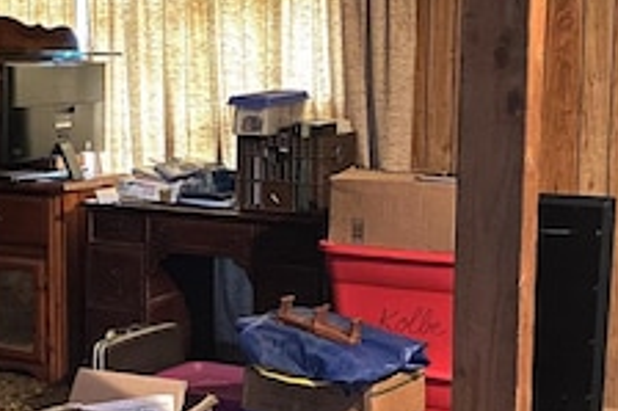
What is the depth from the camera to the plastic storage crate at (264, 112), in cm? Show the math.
Edges: (228, 107), (310, 99)
Physical size parallel to the image plane: about 28.7 cm
Apparent size = sqrt((310 - 228)^2 + (107 - 99)^2) = 82 px
Focal length: about 1400 px
Distance from the camera = focal length * physical size / apparent size = 1400 * 28.7 / 82 = 490.0 cm
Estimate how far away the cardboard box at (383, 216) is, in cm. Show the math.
Edges: (328, 204), (455, 214)
Physical size parallel to the image plane: about 38.9 cm
Apparent size = sqrt((455 - 328)^2 + (214 - 204)^2) = 127 px
Distance from the camera = focal length * physical size / apparent size = 1400 * 38.9 / 127 = 428.8 cm
